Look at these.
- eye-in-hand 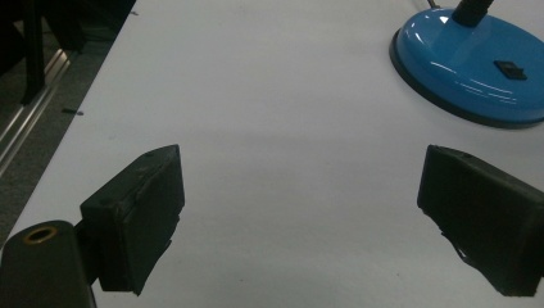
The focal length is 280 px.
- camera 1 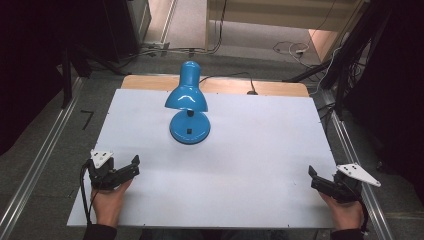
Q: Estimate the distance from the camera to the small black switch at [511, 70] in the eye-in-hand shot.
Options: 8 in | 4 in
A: 8 in
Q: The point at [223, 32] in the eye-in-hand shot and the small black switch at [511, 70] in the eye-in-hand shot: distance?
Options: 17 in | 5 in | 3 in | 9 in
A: 9 in
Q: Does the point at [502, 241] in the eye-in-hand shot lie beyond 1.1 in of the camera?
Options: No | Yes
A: Yes
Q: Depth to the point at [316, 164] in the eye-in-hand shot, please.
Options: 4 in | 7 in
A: 7 in
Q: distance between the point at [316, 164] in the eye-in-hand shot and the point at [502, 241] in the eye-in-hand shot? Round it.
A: 4 in
